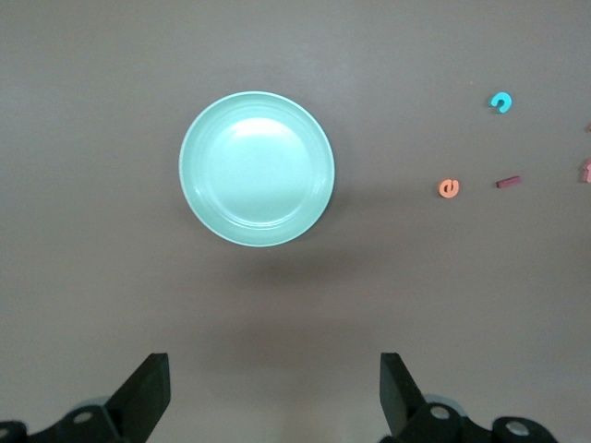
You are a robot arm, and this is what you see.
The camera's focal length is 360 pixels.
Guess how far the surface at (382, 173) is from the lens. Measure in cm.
around 47.8 centimetres
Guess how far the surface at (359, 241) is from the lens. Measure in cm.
around 50.3 centimetres
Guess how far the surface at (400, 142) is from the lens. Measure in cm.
around 46.8 centimetres
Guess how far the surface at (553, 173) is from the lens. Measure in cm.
around 47.5 centimetres
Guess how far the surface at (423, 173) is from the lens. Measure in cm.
around 47.8 centimetres
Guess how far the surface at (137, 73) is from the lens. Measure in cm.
around 45.0 centimetres
